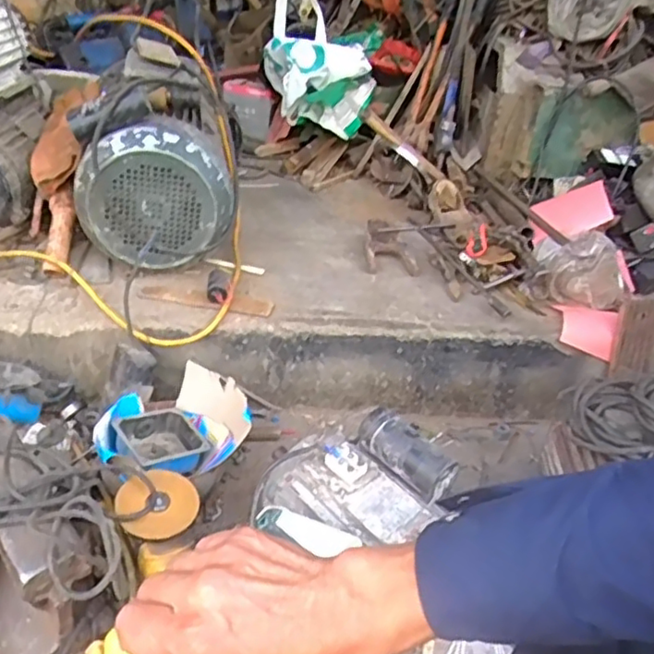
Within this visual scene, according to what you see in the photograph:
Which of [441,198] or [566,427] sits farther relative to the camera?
[441,198]

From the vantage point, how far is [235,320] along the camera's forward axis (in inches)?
41.62

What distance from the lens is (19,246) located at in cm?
115.8

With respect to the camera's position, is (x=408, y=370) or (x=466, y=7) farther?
(x=466, y=7)

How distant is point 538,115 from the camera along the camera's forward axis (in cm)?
143.7

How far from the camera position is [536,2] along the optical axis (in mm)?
1638

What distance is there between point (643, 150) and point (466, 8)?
0.696 m

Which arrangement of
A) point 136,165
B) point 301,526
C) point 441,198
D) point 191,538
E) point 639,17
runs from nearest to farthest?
point 301,526, point 191,538, point 136,165, point 441,198, point 639,17

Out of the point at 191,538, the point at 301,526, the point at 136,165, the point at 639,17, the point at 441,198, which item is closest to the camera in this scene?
the point at 301,526

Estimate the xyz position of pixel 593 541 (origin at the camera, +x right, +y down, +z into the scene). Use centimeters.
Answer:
(13.3, 10.7, 31.5)

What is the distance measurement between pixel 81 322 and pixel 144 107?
359mm

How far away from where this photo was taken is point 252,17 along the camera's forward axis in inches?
91.40

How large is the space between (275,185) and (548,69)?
0.717m

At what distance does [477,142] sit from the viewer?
5.259 ft

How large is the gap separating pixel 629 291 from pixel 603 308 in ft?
0.182

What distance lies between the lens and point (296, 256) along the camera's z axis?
4.242 feet

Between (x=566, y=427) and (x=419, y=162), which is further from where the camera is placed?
(x=419, y=162)

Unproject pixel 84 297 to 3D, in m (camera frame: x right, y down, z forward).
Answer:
(-0.397, -0.048, 1.058)

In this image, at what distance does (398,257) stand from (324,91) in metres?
0.611

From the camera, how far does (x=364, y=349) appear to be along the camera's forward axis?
1.082 meters

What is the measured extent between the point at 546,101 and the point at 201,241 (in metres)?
0.845

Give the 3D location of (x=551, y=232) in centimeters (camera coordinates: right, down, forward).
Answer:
(44.4, -18.7, 124.5)

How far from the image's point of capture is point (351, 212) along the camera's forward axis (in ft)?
5.114
